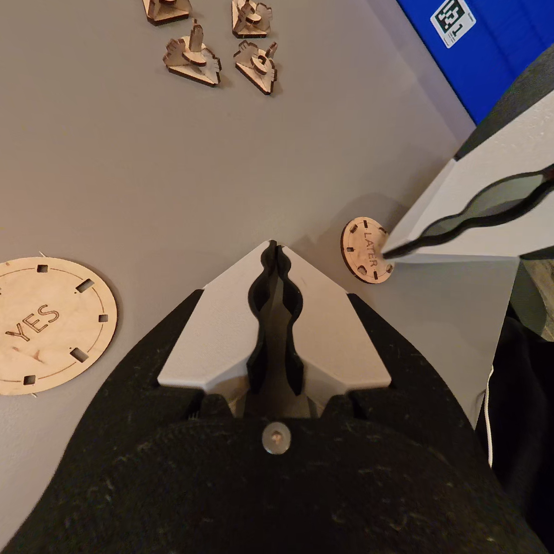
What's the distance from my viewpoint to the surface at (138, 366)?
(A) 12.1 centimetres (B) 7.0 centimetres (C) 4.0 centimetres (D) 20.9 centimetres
(B) 7.0 centimetres
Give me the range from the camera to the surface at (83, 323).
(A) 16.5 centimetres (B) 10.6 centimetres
(B) 10.6 centimetres
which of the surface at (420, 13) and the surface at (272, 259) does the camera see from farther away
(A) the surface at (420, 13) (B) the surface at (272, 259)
(A) the surface at (420, 13)
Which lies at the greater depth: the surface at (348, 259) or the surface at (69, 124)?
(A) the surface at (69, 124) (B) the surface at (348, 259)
(B) the surface at (348, 259)
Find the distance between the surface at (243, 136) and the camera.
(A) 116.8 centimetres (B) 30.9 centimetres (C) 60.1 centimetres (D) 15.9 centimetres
(D) 15.9 centimetres
